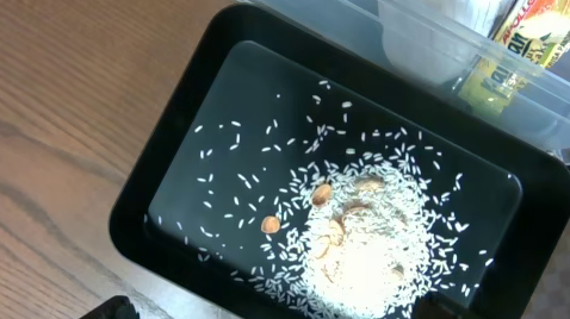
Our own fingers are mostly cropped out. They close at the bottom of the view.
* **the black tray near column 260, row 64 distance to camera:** 292 millimetres
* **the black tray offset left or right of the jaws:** left: 9 millimetres
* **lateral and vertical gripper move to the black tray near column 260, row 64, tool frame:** left: 9 millimetres, then up: 21 millimetres
